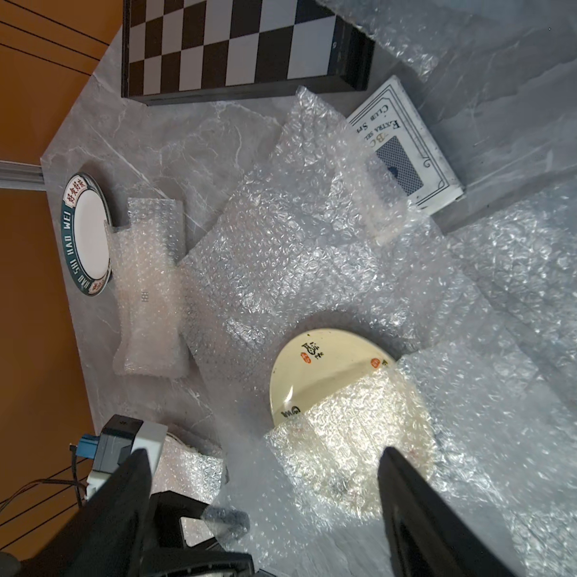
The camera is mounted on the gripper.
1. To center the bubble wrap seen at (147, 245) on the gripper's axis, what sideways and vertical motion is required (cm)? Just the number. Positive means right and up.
(-15.2, -5.5)
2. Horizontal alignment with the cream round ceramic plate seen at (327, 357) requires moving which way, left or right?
right
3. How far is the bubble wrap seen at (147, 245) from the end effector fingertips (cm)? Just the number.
36.0
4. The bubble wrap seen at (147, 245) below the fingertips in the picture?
No.
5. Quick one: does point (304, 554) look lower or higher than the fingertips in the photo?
Lower.
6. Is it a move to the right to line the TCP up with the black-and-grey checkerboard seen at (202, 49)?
No.
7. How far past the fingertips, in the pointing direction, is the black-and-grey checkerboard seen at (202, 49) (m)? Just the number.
0.315
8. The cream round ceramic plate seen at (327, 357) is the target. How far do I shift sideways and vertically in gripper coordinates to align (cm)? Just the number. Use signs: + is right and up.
(5.6, -10.5)
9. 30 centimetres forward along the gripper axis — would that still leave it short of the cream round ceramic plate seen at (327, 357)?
No.
